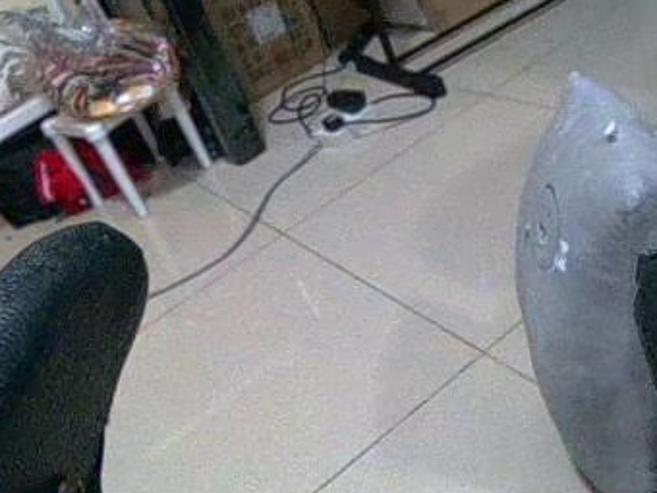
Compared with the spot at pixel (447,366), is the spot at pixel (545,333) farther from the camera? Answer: no
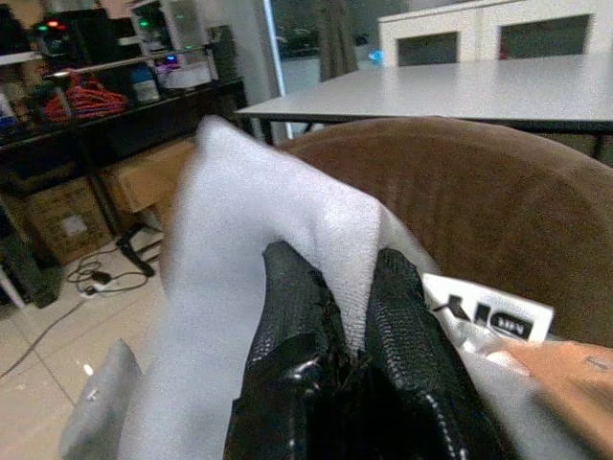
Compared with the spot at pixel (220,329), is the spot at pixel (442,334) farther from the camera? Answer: no
